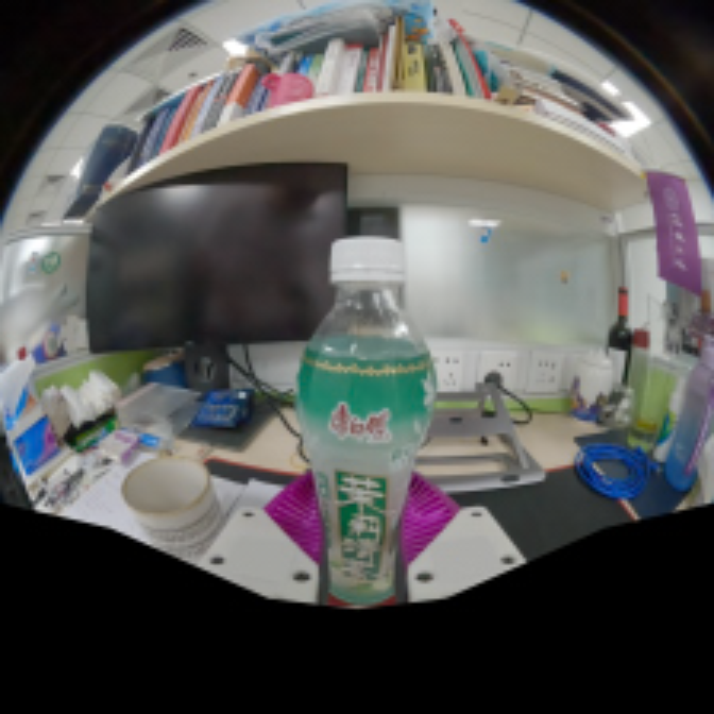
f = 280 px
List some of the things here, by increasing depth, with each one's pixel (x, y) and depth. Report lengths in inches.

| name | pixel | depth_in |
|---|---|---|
| white ceramic cup | [170, 498] | 7.7 |
| black monitor | [218, 256] | 16.0 |
| white power socket | [543, 377] | 19.0 |
| white power socket | [505, 364] | 19.3 |
| white power socket | [451, 364] | 20.0 |

